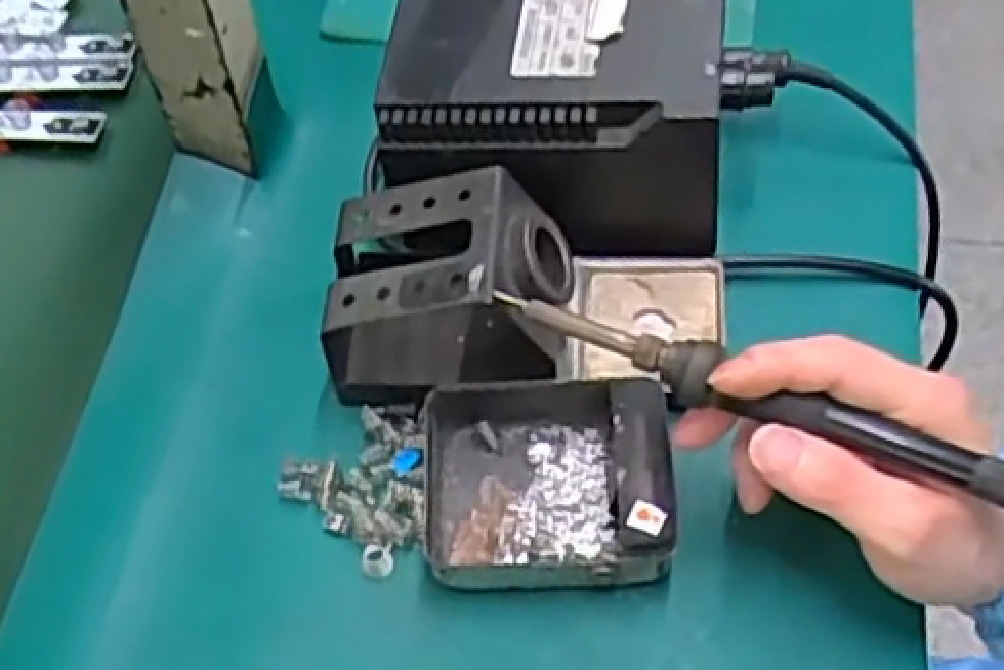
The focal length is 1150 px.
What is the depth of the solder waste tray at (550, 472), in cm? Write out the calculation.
Edges: (426, 483), (675, 483)
True span ≈ 9.6 cm
Span in pixels = 675 - 426 = 249 px
Distance from the camera = focal length * true span / span in pixels = 1150 * 9.6 / 249 = 44.3 cm
